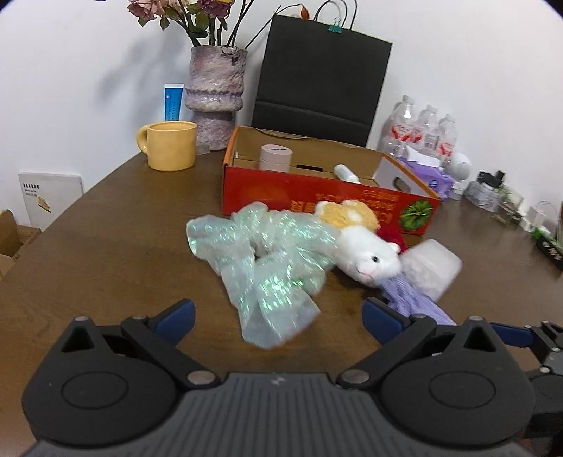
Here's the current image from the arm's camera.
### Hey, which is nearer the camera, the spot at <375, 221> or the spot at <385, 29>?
the spot at <375, 221>

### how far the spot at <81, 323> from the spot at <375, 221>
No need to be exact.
approximately 13 in

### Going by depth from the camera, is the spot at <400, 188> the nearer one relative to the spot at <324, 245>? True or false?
false

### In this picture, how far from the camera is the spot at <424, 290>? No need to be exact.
approximately 10 in

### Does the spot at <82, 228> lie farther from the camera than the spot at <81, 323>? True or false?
true

